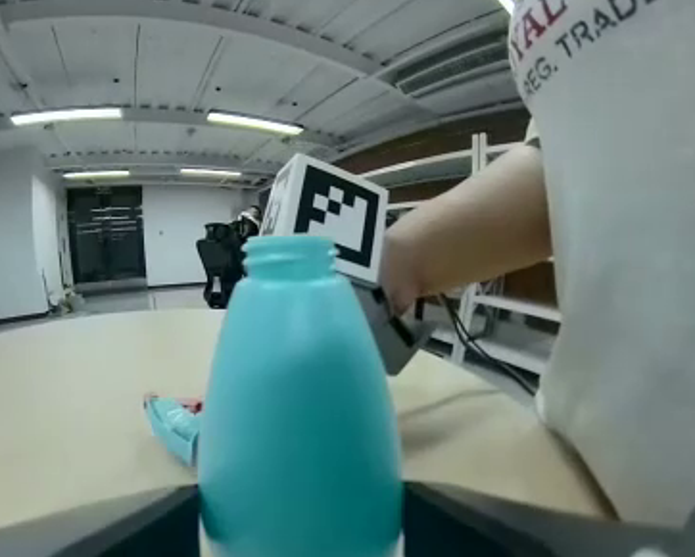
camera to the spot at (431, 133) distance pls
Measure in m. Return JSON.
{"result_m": 3.667}

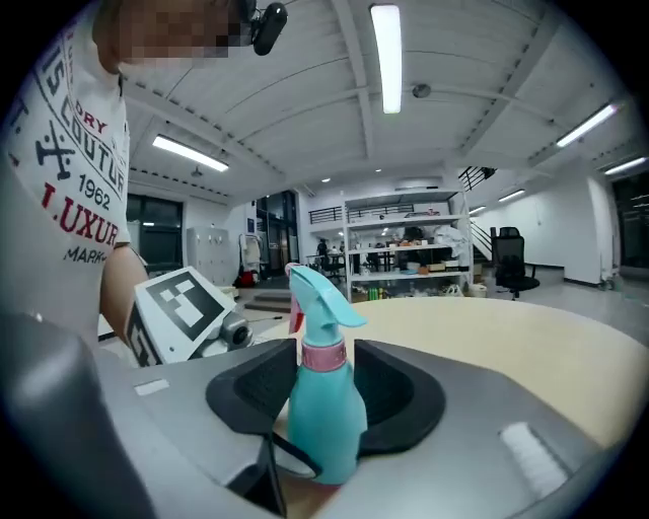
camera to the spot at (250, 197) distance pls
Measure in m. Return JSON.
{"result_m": 3.469}

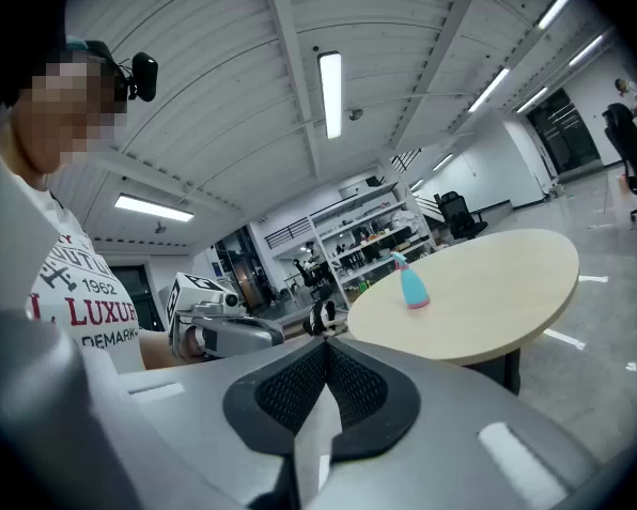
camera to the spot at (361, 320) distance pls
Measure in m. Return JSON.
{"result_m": 0.638}

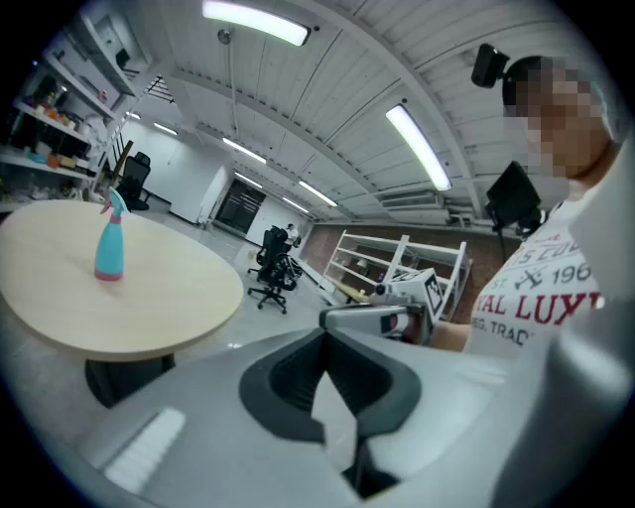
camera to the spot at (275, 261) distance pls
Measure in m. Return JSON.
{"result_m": 2.164}

